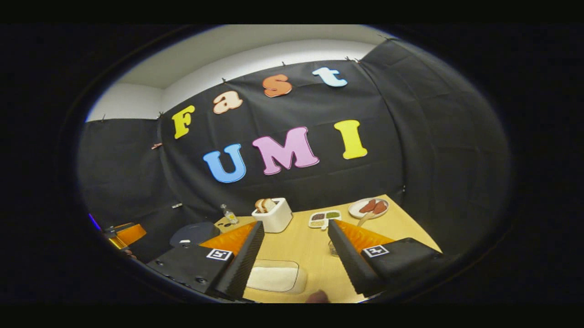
In camera coordinates, the point at <218, 164> has a depth of 0.854 meters.
The point at <304, 122> is at a depth of 0.715 meters.
Of the point at <391, 153> and the point at <183, 156>, nearest the camera position is the point at <391, 153>.
Relative to the camera, the point at <232, 103> sits at a depth of 0.715 meters.
Looking through the camera, the point at <397, 183> is about 0.747 meters away.
From the look of it, the point at <325, 224> is 0.569 meters from the camera.
Going straight from the point at <218, 164> to the point at <232, 103> covers 0.486 meters.
